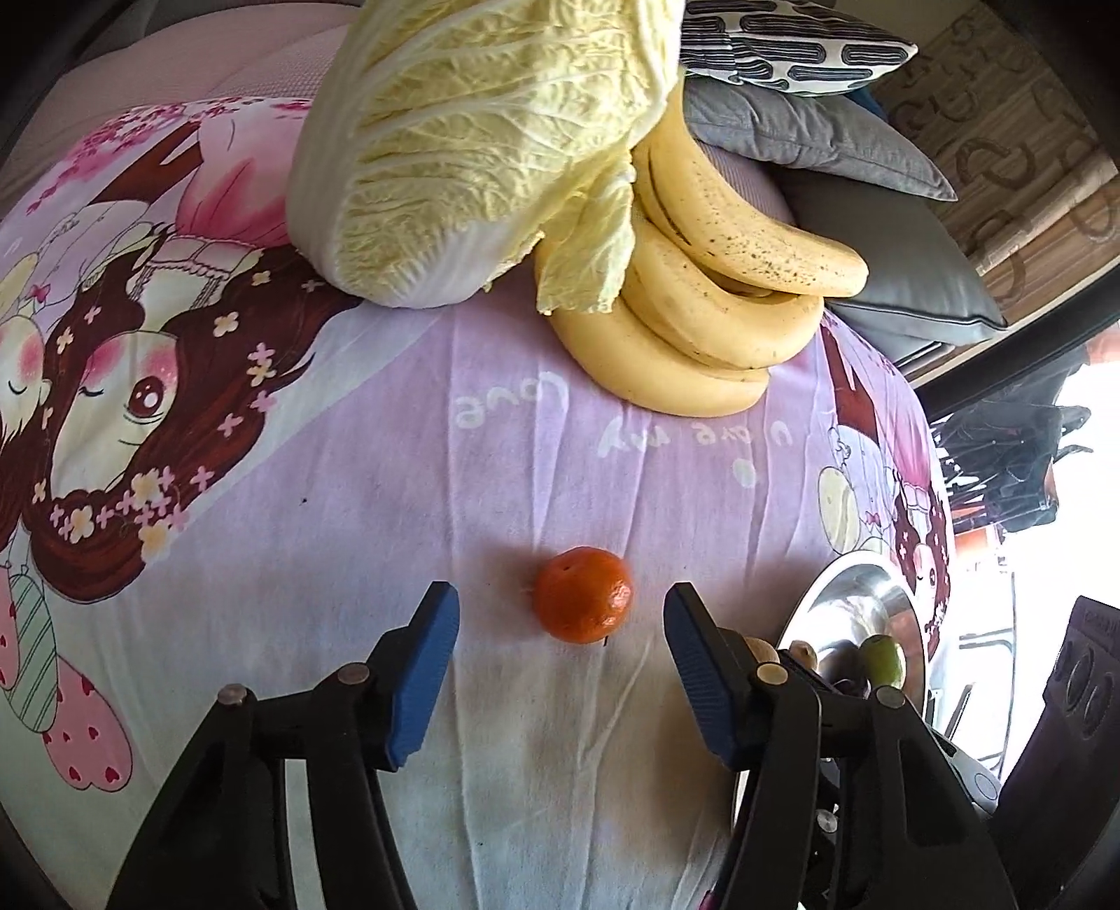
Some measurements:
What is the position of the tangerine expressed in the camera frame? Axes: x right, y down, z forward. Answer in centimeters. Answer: (0.9, 3.6, 14.2)
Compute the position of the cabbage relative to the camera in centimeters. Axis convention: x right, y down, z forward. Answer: (-2.2, -8.6, 7.8)
